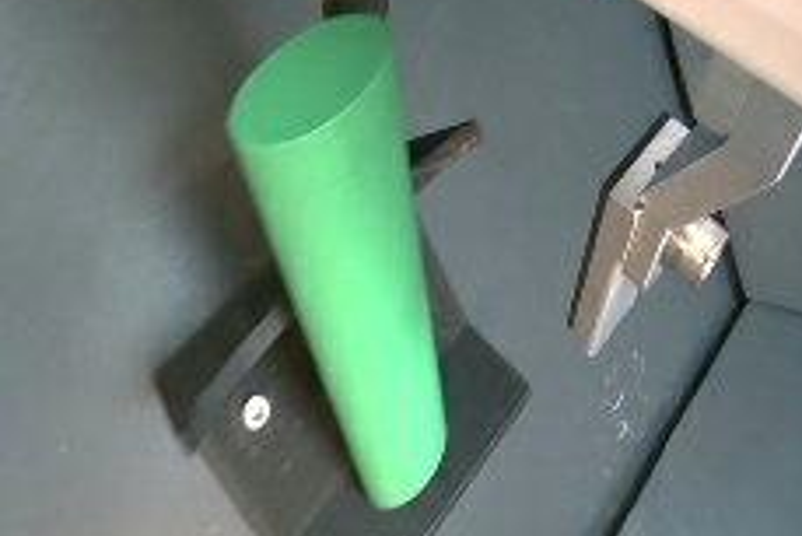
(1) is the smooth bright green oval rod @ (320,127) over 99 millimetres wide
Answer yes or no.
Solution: no
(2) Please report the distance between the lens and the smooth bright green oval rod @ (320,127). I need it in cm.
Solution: 11.7 centimetres
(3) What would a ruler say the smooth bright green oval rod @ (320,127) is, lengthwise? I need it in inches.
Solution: 5.9 inches
